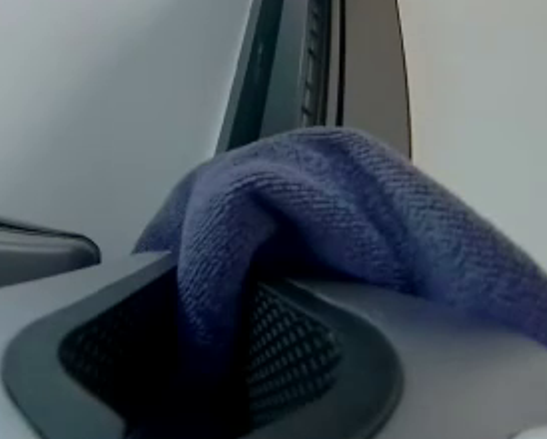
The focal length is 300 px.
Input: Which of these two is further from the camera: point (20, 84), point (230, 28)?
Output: point (230, 28)
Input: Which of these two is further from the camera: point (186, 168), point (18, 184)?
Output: point (186, 168)
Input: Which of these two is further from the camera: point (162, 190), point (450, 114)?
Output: point (162, 190)
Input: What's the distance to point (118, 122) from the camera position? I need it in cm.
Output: 17.6 centimeters
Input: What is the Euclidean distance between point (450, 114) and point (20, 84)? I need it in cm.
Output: 26.8 centimeters
